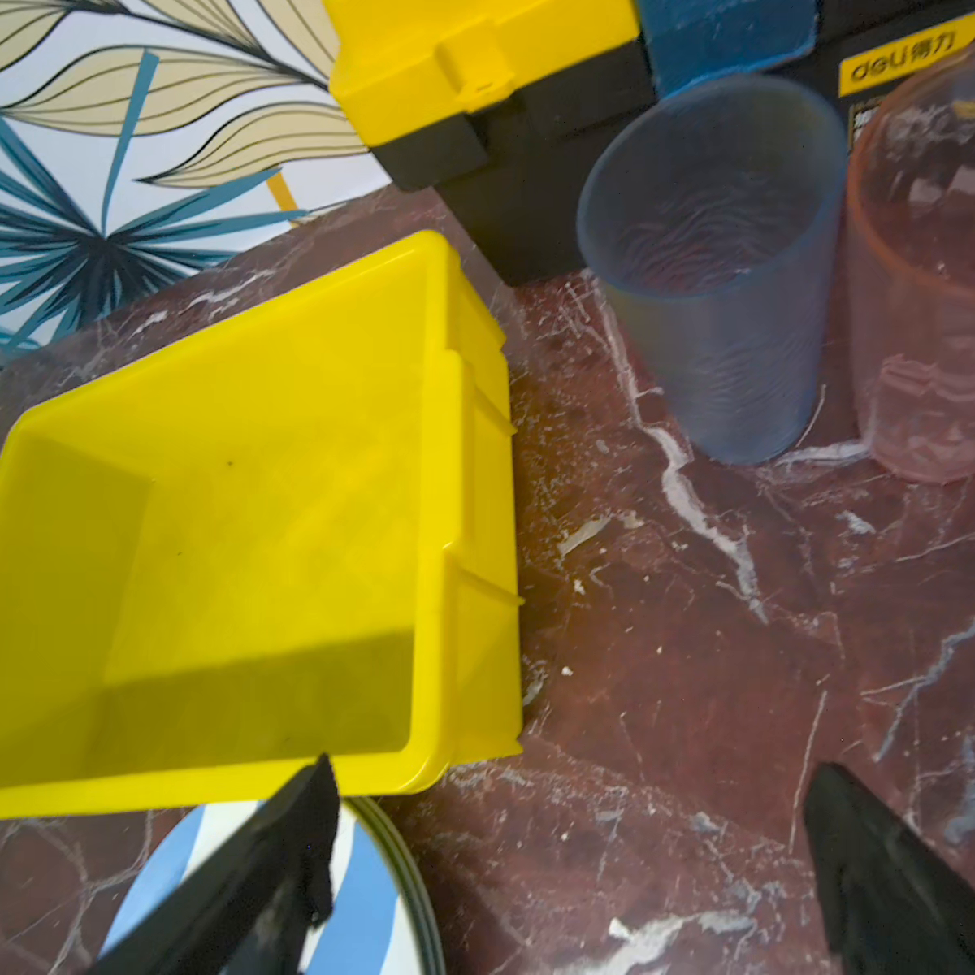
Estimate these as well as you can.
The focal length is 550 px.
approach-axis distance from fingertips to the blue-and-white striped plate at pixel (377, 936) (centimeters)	6.6
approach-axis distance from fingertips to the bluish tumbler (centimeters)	11.6
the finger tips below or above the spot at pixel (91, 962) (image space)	above
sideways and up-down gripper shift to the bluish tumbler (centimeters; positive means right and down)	[5.2, -4.5]
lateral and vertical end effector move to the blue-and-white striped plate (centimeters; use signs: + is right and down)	[-7.9, 18.3]
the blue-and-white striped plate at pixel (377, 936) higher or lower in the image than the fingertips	lower
